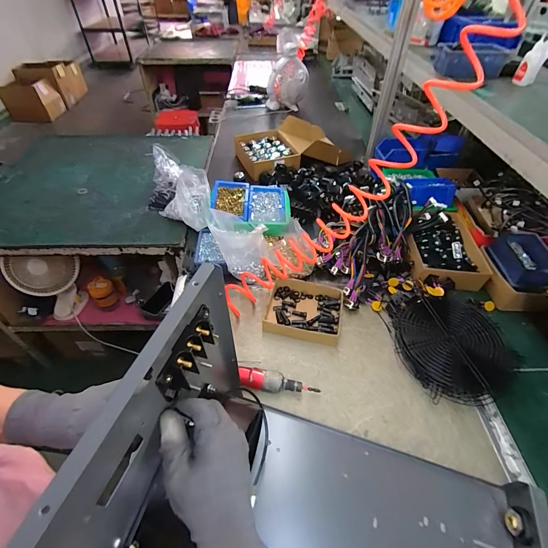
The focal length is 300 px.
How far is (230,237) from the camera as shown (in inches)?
29.22

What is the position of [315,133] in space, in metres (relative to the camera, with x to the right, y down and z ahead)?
(0.188, -0.631, 1.356)

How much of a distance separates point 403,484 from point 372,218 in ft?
2.017

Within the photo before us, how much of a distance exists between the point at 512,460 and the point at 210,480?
1.890ft

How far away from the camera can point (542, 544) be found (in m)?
0.416

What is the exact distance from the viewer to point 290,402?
593 millimetres

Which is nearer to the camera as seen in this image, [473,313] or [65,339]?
[473,313]

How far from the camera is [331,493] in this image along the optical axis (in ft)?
1.633

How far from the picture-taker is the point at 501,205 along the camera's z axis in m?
0.902

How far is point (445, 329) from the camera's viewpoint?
0.645 m

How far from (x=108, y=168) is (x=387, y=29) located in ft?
3.914

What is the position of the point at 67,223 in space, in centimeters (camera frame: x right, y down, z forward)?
(-67.2, -16.4, 97.9)

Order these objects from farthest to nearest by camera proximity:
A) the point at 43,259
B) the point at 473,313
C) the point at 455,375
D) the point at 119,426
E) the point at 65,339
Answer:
the point at 65,339 > the point at 43,259 > the point at 473,313 > the point at 455,375 > the point at 119,426

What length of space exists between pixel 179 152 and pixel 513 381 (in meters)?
1.391

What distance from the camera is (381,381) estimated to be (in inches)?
24.69

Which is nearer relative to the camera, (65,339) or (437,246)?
(437,246)

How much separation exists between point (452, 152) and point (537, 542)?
45.54 inches

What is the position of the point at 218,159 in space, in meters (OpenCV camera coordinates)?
(-0.246, -0.507, 1.339)

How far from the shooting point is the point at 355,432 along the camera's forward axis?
559 millimetres

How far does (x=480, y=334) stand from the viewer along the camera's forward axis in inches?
25.00

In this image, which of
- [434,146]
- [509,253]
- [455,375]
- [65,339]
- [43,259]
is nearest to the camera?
[455,375]

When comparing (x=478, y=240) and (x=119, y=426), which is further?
(x=478, y=240)

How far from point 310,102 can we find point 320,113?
12.1 cm
